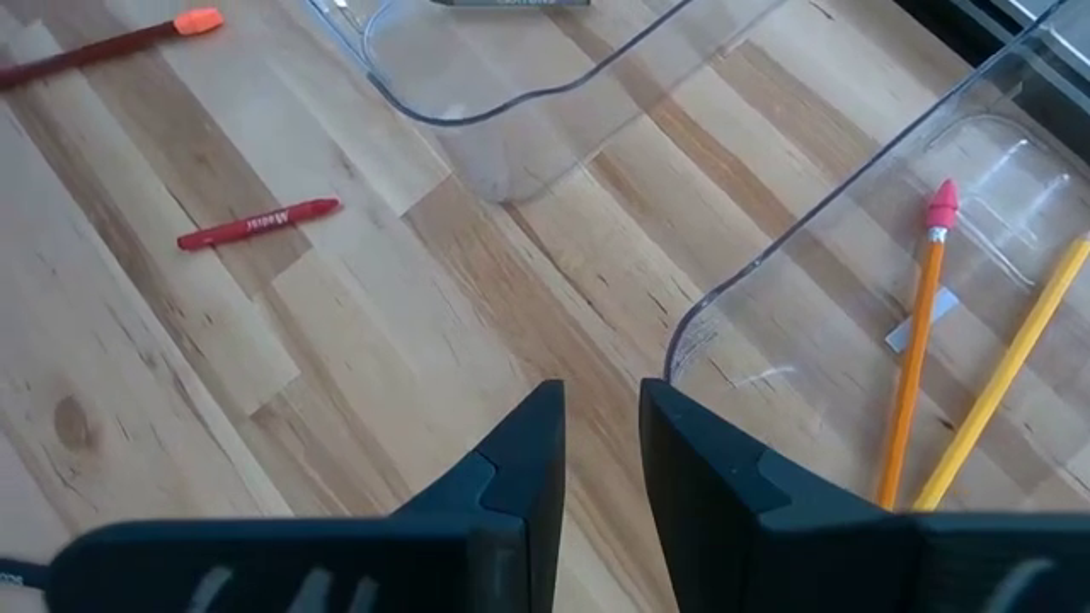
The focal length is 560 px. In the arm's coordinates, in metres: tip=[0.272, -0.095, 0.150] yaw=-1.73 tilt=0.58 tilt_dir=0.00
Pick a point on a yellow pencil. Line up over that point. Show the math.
Yellow pencil: pixel (990, 402)
Where the gripper would land: (613, 418)
Gap right in the picture ≈ 0.172 m
Gap up in the picture ≈ 0.006 m
Picture right, in the arm's axes = (cos(yaw), sin(yaw)) = (cos(-1.73), sin(-1.73)) = (-0.159, -0.987)
Picture up, in the arm's axes = (-sin(yaw), cos(yaw)) = (0.987, -0.159)
Move = gap right * picture right + gap up * picture up = 0.172 * (-0.159, -0.987) + 0.006 * (0.987, -0.159) = (-0.021, -0.171) m
Goal = tip + move = (0.272, -0.095) + (-0.021, -0.171) = (0.251, -0.266) m
Distance to move = sqrt((-0.021)^2 + (-0.171)^2) = 0.172 m
Lined up already (within 0.02 m)? 0.172 >= 0.02, so no
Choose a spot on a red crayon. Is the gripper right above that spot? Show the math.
Red crayon: pixel (259, 223)
Where the gripper would land: (613, 418)
Gap right in the picture ≈ -0.186 m
Gap up in the picture ≈ 0.102 m
Picture right, in the arm's axes = (cos(yaw), sin(yaw)) = (cos(-1.73), sin(-1.73)) = (-0.159, -0.987)
Picture up, in the arm's axes = (-sin(yaw), cos(yaw)) = (0.987, -0.159)
Move = gap right * picture right + gap up * picture up = -0.186 * (-0.159, -0.987) + 0.102 * (0.987, -0.159) = (0.130, 0.167) m
Goal = tip + move = (0.272, -0.095) + (0.130, 0.167) = (0.402, 0.072) m
Distance to move = sqrt(0.130^2 + 0.167^2) = 0.212 m
Lined up (within 0.02 m)? 0.212 >= 0.02, so no
